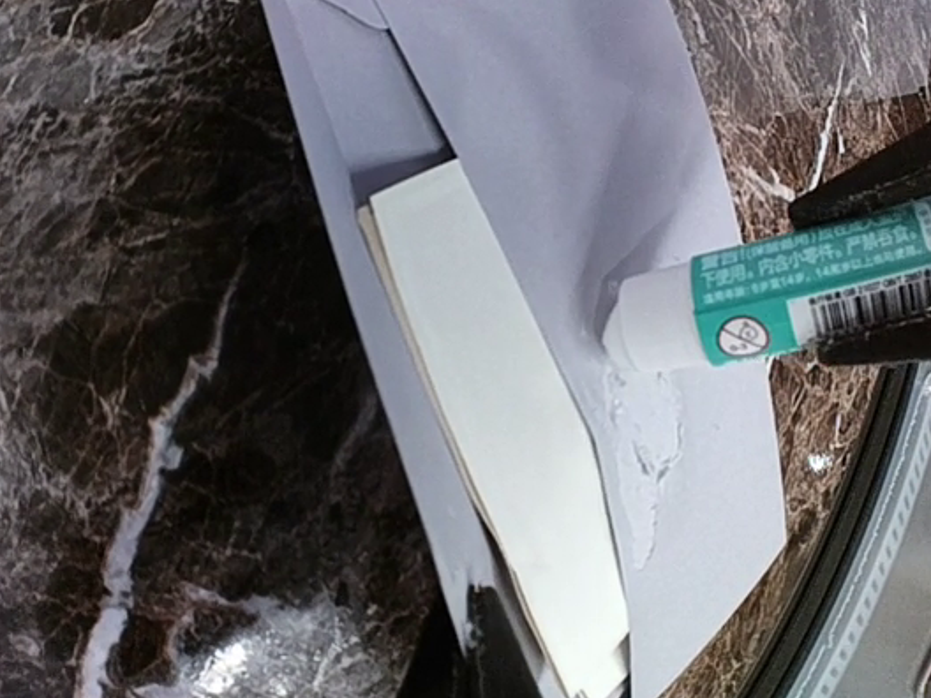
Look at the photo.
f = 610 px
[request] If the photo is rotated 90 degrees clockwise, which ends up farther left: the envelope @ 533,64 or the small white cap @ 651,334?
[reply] the small white cap
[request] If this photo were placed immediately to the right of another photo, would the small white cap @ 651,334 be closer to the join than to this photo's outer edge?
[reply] no
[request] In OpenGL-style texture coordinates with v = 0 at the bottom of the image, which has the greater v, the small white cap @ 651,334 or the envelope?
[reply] the envelope
